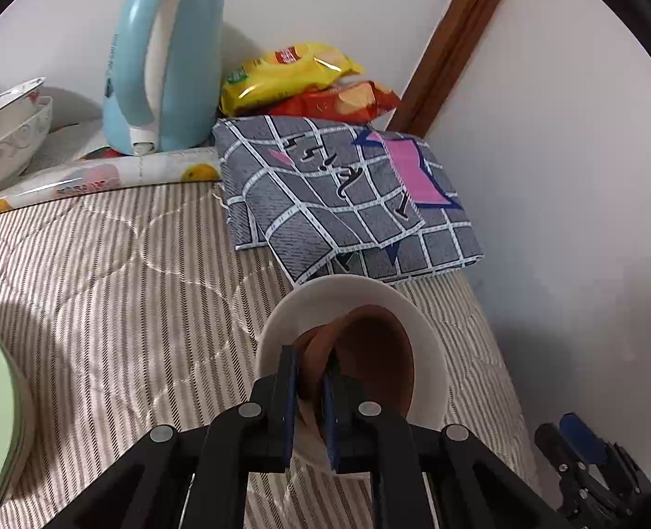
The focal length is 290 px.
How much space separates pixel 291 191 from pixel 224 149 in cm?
8.0

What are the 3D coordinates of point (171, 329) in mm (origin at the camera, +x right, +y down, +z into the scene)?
(-107, 45, 175)

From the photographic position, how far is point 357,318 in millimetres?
120

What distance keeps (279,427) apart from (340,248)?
13.1 cm

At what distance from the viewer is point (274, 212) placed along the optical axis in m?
0.193

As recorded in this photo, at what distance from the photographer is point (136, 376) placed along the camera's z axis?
146 millimetres

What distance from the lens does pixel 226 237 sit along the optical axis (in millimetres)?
236

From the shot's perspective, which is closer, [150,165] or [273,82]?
[150,165]

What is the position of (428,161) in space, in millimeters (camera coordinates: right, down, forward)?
(127, -126, 318)

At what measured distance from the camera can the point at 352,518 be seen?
0.136 m

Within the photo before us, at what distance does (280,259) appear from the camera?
193mm

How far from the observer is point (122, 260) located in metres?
0.188

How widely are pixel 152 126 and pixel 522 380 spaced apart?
0.585 m

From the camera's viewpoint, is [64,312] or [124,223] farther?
[124,223]

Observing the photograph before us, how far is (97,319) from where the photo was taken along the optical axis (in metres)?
0.154

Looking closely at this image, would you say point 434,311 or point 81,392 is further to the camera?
point 434,311

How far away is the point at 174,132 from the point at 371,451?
0.308 meters

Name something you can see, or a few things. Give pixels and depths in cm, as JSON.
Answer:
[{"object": "white patterned bowl", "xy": [428, 344], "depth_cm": 17.6}, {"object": "folded grey checked cloth", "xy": [344, 196], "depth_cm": 25.8}, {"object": "light blue kettle", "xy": [163, 61], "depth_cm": 17.8}, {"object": "small brown dish", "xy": [311, 358], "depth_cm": 10.4}]
